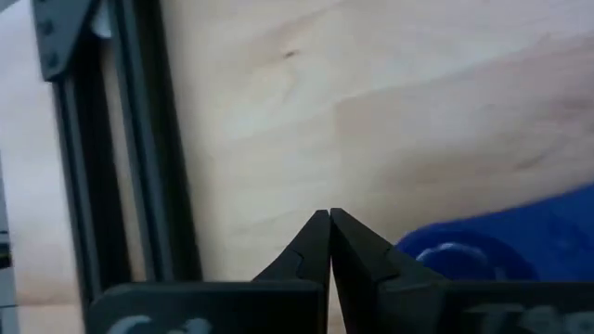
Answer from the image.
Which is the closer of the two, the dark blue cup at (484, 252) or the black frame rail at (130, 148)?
dark blue cup

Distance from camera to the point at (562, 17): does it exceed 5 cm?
Yep

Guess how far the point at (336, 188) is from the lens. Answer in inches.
5.6

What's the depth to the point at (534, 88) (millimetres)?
114

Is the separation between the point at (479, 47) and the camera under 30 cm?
Yep

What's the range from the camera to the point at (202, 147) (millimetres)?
171

